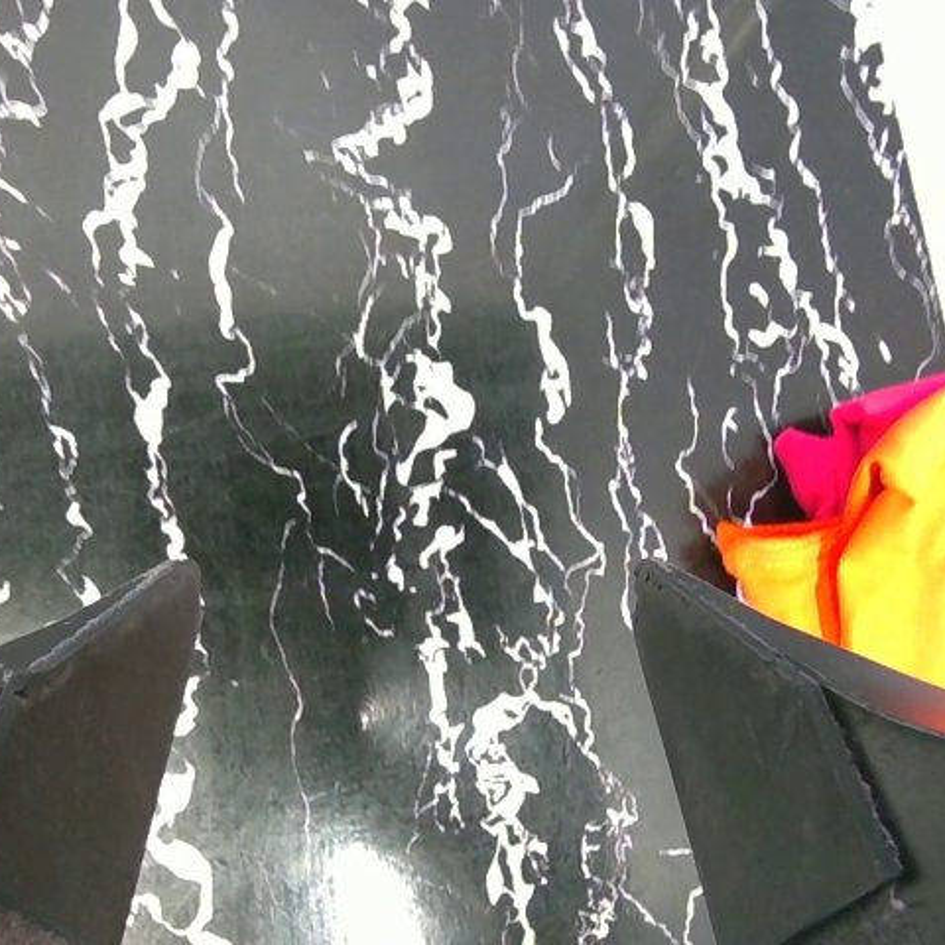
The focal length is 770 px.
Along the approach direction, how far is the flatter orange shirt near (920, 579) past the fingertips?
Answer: Around 8.5 centimeters.
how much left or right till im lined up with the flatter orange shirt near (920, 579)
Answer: Right by 20.3 centimeters.
